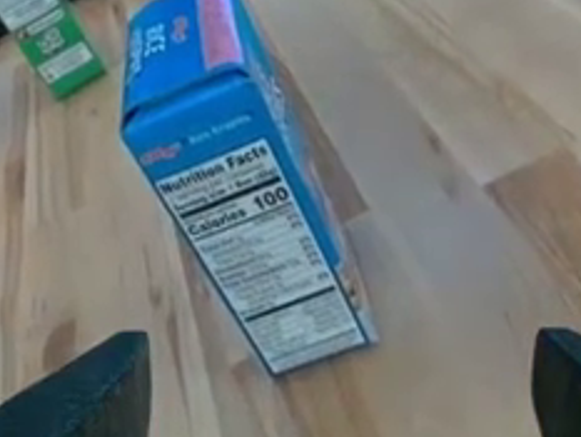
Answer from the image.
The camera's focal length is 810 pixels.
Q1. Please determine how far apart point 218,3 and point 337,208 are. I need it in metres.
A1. 0.131 metres.

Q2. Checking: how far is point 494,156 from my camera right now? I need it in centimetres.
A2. 35.0 centimetres.

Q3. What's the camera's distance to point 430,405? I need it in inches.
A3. 10.7 inches.

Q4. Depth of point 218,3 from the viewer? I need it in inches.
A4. 10.2 inches.

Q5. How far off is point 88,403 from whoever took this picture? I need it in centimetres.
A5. 8.1 centimetres.

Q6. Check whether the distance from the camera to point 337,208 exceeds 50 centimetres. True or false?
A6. False.

